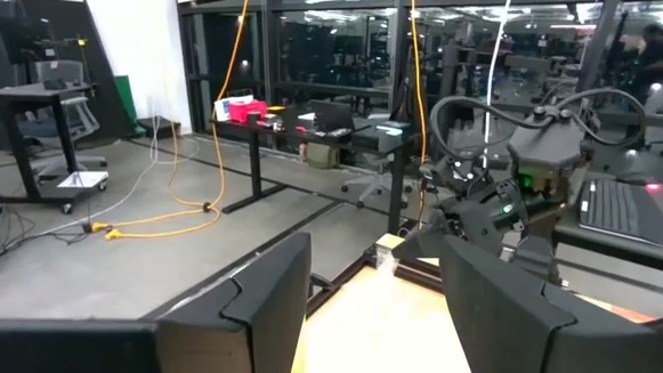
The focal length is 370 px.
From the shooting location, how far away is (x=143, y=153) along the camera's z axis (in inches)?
184.99

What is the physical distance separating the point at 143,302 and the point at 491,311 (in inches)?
94.69

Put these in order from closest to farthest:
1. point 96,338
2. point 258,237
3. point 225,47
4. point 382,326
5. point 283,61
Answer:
point 96,338 → point 382,326 → point 258,237 → point 283,61 → point 225,47

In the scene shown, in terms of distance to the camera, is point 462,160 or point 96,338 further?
point 462,160

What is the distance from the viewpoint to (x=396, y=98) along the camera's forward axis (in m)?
3.289

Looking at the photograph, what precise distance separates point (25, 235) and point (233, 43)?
10.825ft

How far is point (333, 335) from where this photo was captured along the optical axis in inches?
28.17

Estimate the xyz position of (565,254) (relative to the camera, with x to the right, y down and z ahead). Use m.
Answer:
(1.643, 0.480, 2.534)

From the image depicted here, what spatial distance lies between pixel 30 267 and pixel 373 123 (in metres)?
2.479

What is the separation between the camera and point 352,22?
3.864 metres

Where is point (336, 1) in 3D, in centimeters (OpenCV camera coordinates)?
(5.0, -195.2, 387.3)

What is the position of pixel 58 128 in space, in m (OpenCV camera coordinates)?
(-2.353, -0.503, 3.211)

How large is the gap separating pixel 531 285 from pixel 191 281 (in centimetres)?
248.5

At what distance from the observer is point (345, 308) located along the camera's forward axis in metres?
0.789

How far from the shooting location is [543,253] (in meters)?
0.651

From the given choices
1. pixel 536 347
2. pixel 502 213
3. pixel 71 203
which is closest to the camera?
pixel 536 347

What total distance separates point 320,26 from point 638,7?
9.348ft

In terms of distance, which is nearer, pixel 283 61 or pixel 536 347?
pixel 536 347

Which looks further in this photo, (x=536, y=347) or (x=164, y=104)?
(x=164, y=104)

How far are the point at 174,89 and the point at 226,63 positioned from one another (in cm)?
98.1

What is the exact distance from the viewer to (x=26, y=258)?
8.259 ft

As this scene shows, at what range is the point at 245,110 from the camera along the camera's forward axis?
2.813 meters

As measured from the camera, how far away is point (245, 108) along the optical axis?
2.815m
